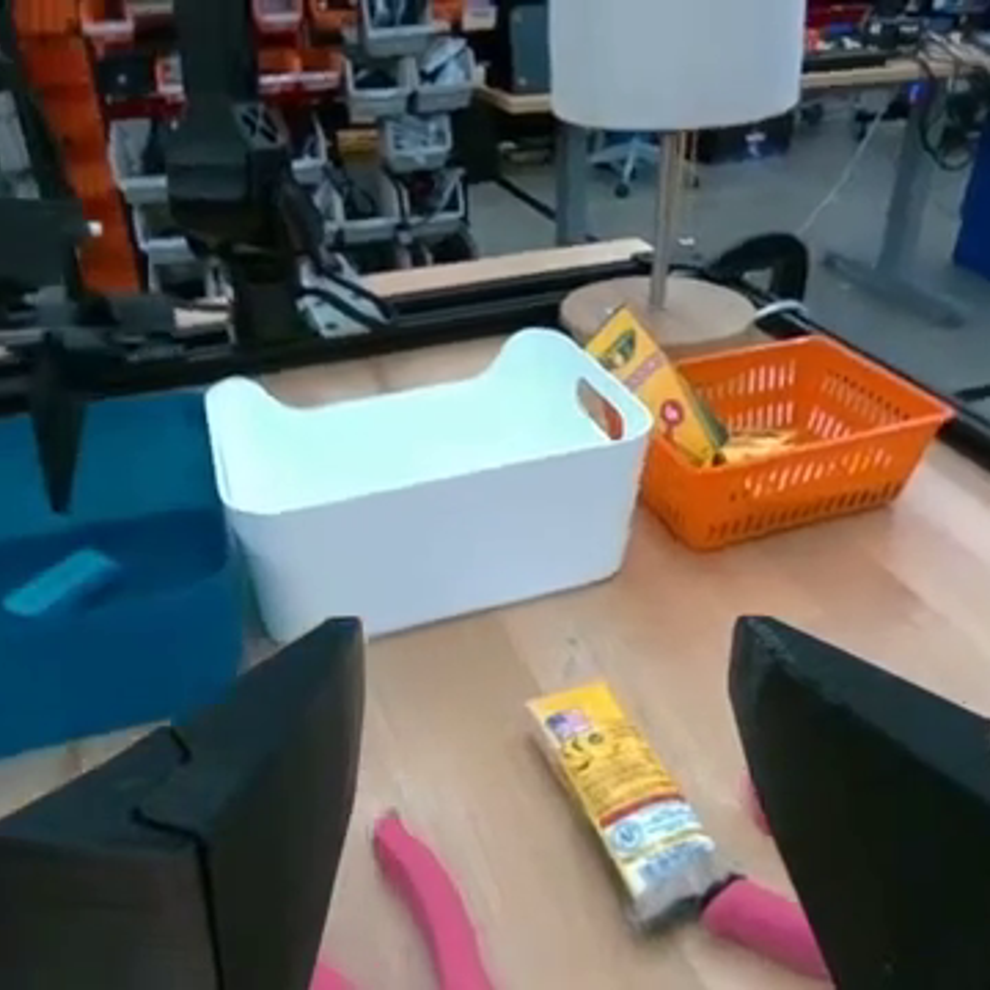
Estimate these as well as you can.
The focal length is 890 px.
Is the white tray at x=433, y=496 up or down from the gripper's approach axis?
Move down.
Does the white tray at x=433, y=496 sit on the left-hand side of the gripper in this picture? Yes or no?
Yes
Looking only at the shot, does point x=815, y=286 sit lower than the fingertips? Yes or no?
No.
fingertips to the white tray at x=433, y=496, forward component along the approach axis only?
Around 25.1 cm to go.
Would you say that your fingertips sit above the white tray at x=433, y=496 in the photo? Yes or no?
No.
